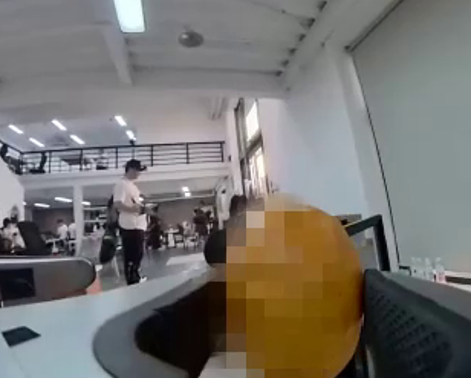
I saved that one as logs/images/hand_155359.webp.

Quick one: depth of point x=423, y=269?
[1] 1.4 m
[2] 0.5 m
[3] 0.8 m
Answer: [1]
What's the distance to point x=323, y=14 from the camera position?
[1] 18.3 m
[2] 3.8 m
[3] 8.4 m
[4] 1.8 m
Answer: [4]
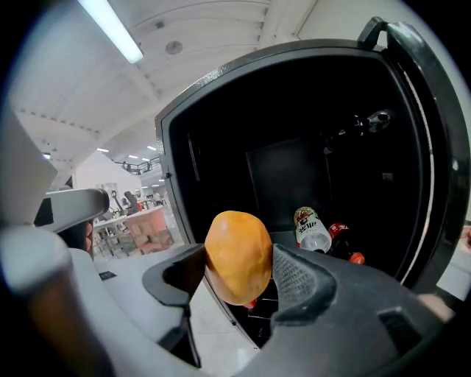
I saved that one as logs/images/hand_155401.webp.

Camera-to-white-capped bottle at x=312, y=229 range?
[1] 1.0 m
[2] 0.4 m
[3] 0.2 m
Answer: [3]
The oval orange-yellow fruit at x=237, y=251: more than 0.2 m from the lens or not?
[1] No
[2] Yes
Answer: [1]
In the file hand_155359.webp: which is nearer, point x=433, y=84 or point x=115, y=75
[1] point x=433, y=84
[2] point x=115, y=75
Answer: [1]
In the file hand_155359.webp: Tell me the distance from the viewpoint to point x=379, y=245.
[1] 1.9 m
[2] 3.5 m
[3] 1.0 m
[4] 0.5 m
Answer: [3]
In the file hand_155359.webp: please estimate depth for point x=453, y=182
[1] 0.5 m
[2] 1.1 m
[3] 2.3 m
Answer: [2]
